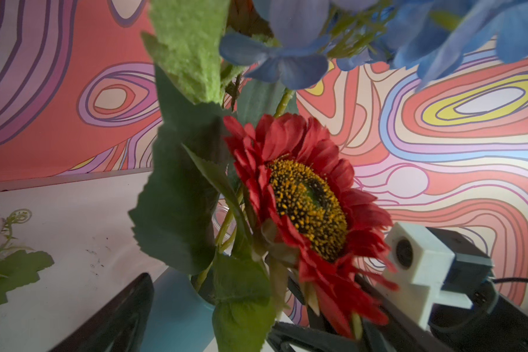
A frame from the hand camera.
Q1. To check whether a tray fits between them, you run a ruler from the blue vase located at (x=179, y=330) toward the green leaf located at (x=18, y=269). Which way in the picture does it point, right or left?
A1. left

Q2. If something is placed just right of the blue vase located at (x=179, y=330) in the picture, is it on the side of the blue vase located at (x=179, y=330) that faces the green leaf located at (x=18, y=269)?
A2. no

